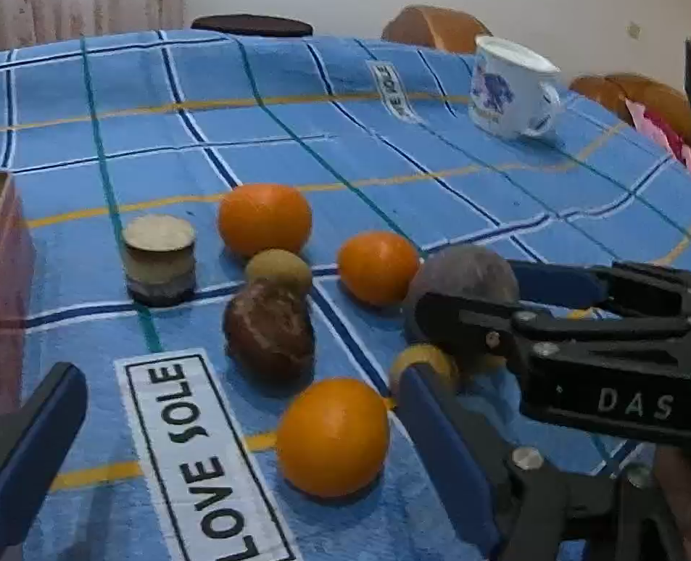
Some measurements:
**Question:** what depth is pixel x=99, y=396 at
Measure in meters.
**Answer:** Maybe 0.140 meters.

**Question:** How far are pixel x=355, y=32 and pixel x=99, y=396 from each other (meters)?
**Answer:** roughly 2.543 meters

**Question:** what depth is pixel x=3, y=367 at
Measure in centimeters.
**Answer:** Close to 11.7 centimeters.

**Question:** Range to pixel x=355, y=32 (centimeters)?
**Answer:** The camera is 223.3 centimeters from pixel x=355, y=32.

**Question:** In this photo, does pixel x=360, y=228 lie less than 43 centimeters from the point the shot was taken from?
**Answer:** yes

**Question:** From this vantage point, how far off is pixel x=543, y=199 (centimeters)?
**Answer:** It's 34.2 centimeters away.

